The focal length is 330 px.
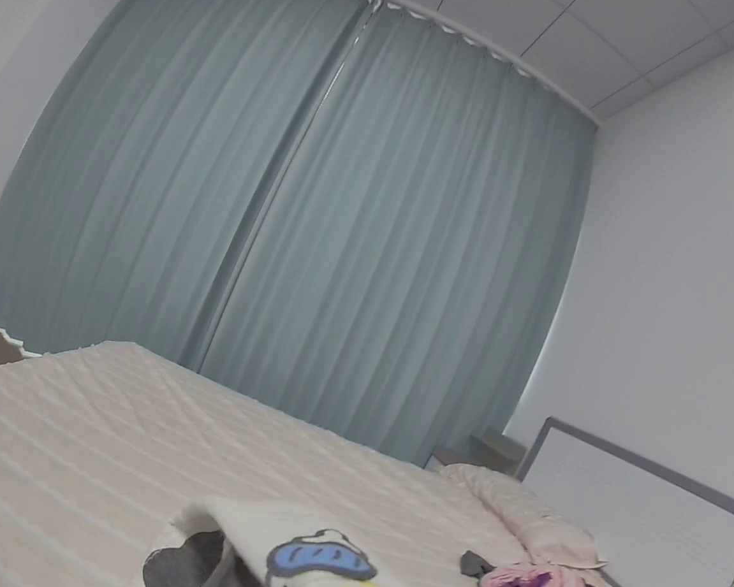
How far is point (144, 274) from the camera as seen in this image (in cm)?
137.8

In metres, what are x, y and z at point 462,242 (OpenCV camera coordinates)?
(0.509, -0.273, 1.790)

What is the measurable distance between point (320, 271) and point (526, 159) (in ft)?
4.761

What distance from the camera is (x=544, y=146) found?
201.3cm

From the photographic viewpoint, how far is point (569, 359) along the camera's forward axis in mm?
1680

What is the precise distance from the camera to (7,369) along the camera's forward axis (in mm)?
449

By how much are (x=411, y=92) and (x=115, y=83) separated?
1.687m

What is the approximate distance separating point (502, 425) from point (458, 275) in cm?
92.6

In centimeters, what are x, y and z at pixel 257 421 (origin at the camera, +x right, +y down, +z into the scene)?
(-35.3, 42.3, 99.6)

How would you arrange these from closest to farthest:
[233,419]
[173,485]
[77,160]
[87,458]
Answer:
1. [87,458]
2. [173,485]
3. [233,419]
4. [77,160]

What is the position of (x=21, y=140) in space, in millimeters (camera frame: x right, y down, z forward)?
(-1927, -1027, 1207)

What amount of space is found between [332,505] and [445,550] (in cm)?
32.1

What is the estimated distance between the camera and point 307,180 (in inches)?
63.72

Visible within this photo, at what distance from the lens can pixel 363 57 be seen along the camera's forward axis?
5.801ft

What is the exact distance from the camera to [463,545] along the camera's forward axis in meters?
0.756

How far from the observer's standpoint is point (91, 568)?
21.1 centimetres

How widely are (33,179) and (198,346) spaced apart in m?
1.422

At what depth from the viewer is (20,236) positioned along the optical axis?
1200 millimetres

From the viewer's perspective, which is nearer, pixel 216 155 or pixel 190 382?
pixel 190 382

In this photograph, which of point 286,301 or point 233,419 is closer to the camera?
point 233,419

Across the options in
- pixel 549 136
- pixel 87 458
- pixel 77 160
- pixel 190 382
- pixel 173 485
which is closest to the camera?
pixel 87 458

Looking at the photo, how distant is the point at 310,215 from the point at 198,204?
557 millimetres

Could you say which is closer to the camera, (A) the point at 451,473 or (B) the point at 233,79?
(A) the point at 451,473
